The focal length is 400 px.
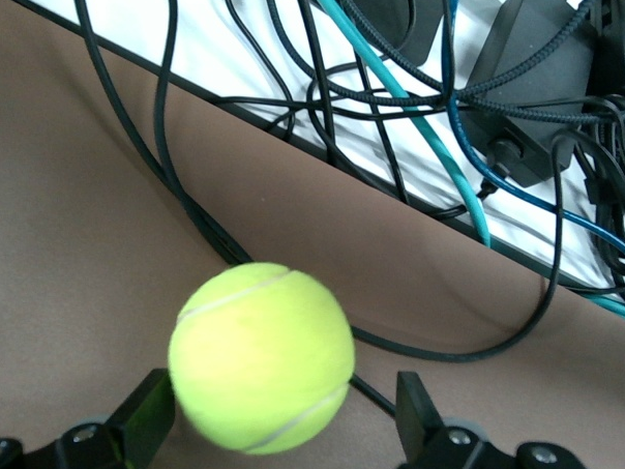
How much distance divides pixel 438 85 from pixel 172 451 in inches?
8.43

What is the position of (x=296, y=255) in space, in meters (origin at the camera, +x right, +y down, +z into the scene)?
(-0.008, 0.011, 0.206)

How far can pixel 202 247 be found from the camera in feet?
0.617

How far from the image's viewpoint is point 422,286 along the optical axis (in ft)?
0.758

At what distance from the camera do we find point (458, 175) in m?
0.246

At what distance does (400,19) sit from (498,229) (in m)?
0.172

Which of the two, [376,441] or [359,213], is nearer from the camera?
[376,441]

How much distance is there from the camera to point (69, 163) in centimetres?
17.7

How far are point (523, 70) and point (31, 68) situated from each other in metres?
0.235

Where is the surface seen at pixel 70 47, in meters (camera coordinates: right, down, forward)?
(-0.117, -0.091, 0.193)

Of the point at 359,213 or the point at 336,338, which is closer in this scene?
the point at 336,338

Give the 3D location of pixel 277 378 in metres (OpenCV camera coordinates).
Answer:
(-0.011, 0.045, 0.126)

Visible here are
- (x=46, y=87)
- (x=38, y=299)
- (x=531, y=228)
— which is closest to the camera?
(x=38, y=299)

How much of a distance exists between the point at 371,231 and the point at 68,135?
158 mm

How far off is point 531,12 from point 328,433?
0.356m

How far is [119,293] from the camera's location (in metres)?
0.168

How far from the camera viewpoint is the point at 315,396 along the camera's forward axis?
5.13 inches

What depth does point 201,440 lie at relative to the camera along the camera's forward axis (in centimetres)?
16.3

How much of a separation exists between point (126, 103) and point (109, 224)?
0.063 metres

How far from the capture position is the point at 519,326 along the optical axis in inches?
9.91

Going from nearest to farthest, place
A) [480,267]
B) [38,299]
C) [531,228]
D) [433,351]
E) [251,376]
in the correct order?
[251,376], [38,299], [433,351], [480,267], [531,228]

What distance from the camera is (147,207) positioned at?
18.4 cm
